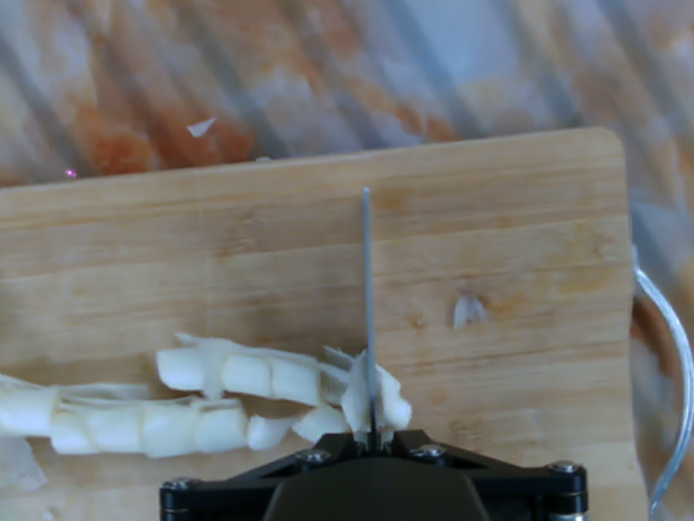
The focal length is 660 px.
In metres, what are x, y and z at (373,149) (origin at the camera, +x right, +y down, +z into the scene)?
(0.012, -0.051, 0.301)

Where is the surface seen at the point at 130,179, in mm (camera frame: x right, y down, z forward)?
(-95, -35, 294)

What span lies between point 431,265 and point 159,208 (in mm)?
122

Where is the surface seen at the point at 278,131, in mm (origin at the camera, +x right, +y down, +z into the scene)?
(-31, -59, 303)

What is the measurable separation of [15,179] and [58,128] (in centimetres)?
3.1

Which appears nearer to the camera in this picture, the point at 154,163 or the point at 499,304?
the point at 499,304

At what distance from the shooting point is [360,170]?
11.22 inches

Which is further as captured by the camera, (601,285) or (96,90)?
(96,90)

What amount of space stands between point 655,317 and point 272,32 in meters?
0.217

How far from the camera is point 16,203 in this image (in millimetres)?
296

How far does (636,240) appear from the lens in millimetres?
297

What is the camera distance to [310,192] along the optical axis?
0.287 metres

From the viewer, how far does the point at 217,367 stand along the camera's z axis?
283 millimetres

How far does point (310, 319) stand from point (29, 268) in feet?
0.412

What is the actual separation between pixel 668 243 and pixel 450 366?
0.380 ft

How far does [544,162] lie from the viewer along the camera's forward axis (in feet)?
0.917

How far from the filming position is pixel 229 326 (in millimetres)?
295

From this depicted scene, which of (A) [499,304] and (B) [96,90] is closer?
(A) [499,304]

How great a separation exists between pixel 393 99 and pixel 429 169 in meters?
0.040

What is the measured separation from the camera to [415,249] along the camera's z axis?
0.286 m

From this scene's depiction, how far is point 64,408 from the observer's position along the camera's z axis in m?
0.285
